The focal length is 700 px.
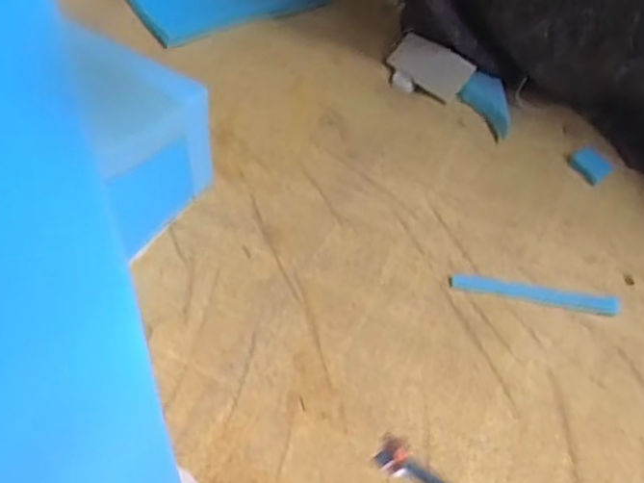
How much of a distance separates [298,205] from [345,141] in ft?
0.543

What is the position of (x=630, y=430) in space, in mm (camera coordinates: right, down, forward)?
(398, 244, 924)

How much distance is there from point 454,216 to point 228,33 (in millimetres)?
573

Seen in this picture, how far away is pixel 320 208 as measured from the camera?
109.3cm

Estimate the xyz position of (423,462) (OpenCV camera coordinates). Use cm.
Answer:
(12.4, 27.1, 86.9)

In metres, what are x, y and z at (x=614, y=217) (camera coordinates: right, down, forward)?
(0.474, -0.038, 1.158)

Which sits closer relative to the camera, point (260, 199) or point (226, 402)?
point (226, 402)

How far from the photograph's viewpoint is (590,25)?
1.099 metres

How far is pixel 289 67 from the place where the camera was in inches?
50.89

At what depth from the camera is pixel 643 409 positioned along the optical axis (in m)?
0.943

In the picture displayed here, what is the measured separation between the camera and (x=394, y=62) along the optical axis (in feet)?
4.339

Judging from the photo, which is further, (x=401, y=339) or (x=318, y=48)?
(x=318, y=48)

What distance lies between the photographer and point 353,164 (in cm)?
116.2

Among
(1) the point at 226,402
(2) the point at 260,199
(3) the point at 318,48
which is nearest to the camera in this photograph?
(1) the point at 226,402

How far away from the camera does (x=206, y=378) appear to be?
0.898m

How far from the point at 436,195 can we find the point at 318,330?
1.085 ft

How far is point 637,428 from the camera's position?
925 mm

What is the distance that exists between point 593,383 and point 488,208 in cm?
31.8

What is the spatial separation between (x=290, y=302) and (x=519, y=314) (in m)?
0.326

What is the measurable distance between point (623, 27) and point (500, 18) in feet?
0.640

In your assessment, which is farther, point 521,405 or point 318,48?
point 318,48

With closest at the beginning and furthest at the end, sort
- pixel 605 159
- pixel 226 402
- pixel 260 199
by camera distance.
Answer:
pixel 226 402
pixel 260 199
pixel 605 159

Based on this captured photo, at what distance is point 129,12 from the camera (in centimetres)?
140.8
